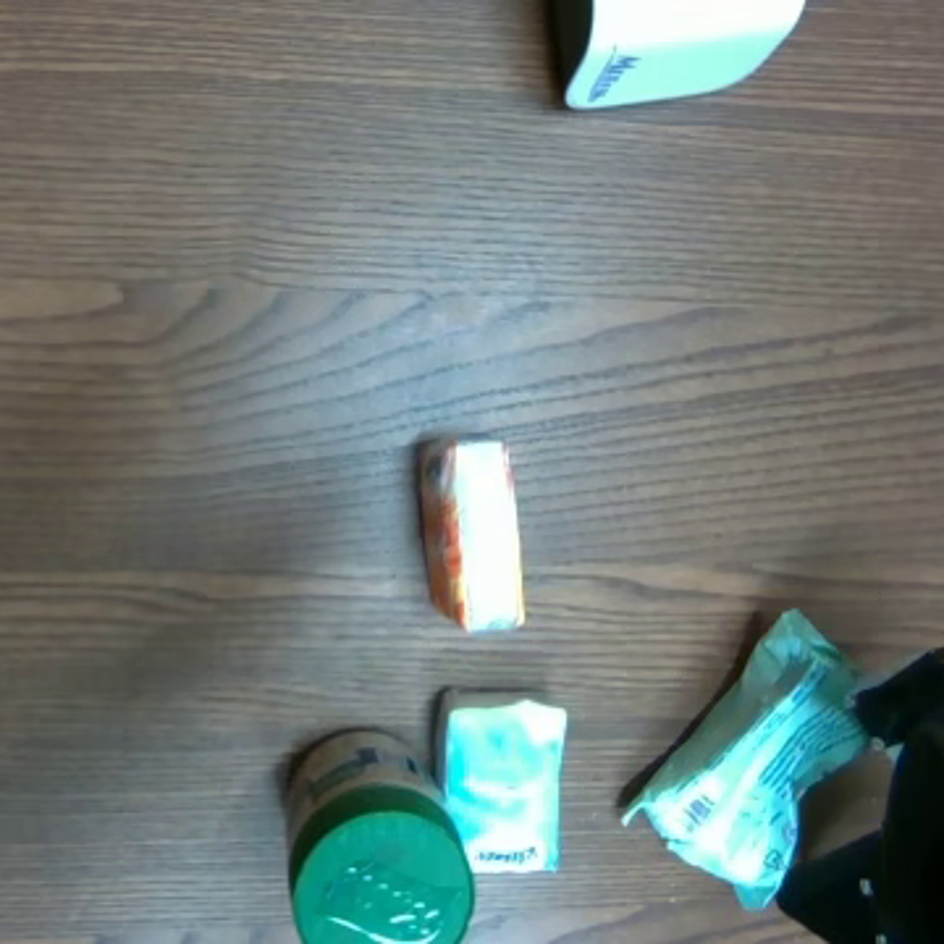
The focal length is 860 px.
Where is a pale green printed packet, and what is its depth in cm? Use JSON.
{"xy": [780, 735], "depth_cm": 37.2}
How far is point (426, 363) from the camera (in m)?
0.376
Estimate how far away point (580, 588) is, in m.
0.391
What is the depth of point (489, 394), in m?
0.381
